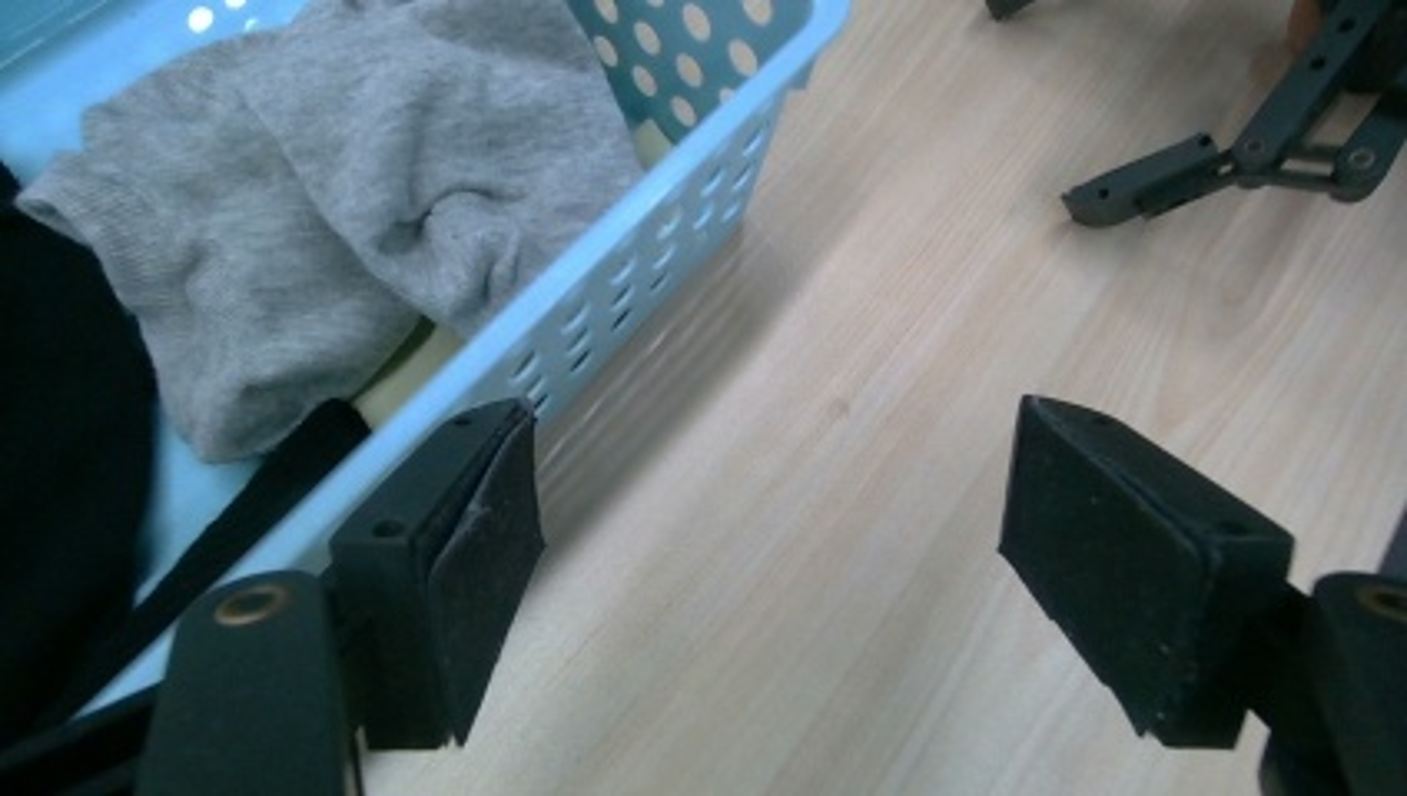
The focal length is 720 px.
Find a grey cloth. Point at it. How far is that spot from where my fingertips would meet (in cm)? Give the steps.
Where the fingertips would meet: at (769, 439), depth ≈ 11.2 cm
Grey cloth: at (340, 177), depth ≈ 15.4 cm
Ahead = object depth - fingertip depth = 15.4 - 11.2 = 4.2 cm
Right of the fingertips ≈ -8.8 cm
Down from the fingertips ≈ -5.4 cm
Straight-line distance = sqrt(ahead^2 + right^2 + down^2) = sqrt(4.2^2 + (-8.8)^2 + (-5.4)^2) = 11.1 cm
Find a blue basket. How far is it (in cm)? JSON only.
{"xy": [705, 58], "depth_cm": 18.2}
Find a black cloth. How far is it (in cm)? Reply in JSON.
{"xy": [74, 386], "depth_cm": 17.4}
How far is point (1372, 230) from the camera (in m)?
0.244
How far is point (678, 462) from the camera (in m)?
0.195
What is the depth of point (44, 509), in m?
0.167
